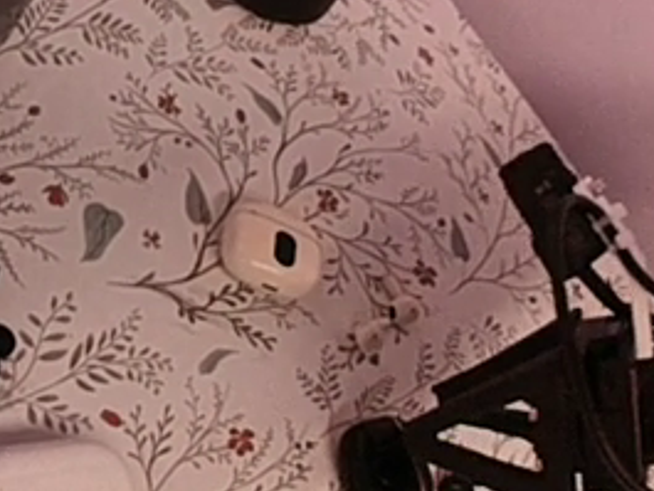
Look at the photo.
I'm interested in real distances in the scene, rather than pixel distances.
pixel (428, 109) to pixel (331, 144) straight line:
4.7 in.
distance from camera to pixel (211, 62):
18.6 in.
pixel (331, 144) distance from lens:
19.9 in.
